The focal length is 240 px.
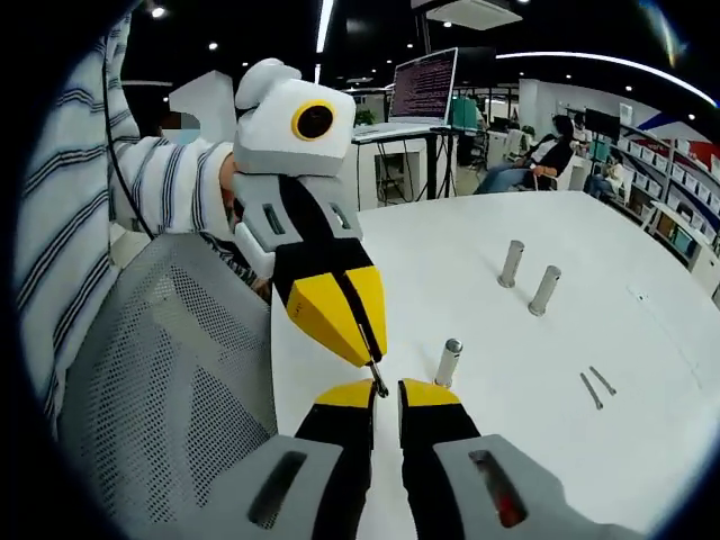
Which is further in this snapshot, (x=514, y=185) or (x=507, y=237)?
(x=514, y=185)

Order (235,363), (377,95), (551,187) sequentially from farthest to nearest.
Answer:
(377,95) → (551,187) → (235,363)

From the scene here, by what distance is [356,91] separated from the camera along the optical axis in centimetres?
435.6

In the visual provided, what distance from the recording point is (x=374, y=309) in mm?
116

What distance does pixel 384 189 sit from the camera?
2529 millimetres

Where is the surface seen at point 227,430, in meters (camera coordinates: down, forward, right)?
(0.137, 0.148, -0.130)

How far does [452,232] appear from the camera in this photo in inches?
16.37

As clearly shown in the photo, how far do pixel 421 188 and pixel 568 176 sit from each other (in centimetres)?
236.0

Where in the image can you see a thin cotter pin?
(380, 388)

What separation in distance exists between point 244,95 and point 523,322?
1.118 ft

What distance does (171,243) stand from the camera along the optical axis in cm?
18.3

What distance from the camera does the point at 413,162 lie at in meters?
2.036

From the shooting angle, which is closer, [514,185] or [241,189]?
[241,189]

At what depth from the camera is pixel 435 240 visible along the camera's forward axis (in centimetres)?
39.9

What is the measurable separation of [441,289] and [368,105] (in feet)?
18.770

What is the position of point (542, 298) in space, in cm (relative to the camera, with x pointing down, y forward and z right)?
(2.7, 23.3, 20.0)

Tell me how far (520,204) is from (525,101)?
5925mm

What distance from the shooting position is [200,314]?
19.3 cm
